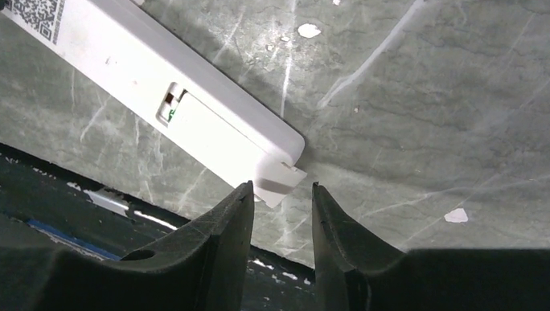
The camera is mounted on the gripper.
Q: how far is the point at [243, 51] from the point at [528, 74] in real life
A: Close to 4.3 inches.
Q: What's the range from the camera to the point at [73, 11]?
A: Roughly 5.9 inches.
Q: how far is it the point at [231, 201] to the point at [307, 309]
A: About 5.7 inches, straight-line.
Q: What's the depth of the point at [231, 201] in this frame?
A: It's 4.7 inches away.
